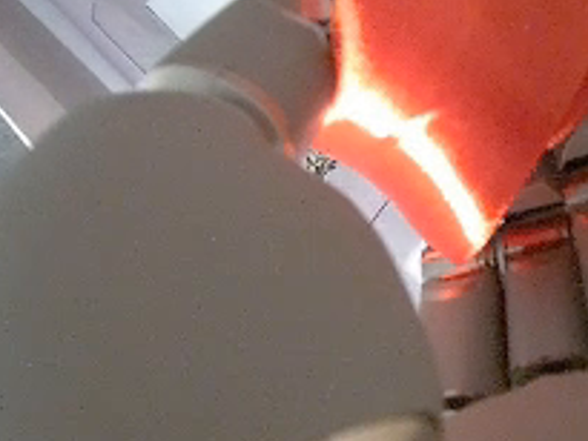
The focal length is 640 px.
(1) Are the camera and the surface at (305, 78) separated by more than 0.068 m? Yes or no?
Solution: Yes
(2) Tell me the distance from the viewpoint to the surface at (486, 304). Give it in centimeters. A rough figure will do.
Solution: 12 cm or so.
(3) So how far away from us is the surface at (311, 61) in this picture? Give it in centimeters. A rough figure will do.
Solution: Depth: 10 cm.
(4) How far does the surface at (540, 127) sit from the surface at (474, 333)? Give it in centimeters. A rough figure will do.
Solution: My estimate is 4 cm.
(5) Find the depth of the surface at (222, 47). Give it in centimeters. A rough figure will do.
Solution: 9 cm.
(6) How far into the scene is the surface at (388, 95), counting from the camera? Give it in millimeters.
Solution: 97 mm.
